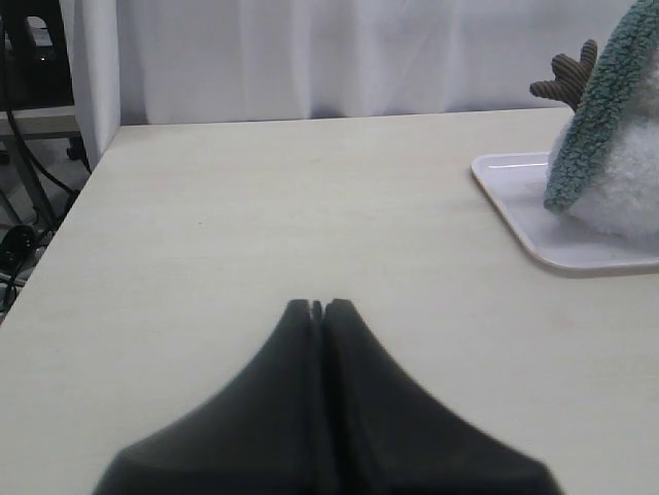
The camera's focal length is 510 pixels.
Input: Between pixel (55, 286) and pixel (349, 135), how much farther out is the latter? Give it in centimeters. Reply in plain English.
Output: 20 cm, approximately.
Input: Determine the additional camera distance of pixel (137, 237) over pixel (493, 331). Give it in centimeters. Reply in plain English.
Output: By about 8 cm.
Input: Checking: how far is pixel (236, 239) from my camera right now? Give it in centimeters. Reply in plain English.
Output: Pixel (236, 239) sits about 40 cm away.
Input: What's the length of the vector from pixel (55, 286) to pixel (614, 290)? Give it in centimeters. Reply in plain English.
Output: Just about 39 cm.
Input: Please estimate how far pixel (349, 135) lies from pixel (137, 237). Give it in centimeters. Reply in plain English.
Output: My estimate is 26 cm.
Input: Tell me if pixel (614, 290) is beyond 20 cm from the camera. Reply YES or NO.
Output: YES
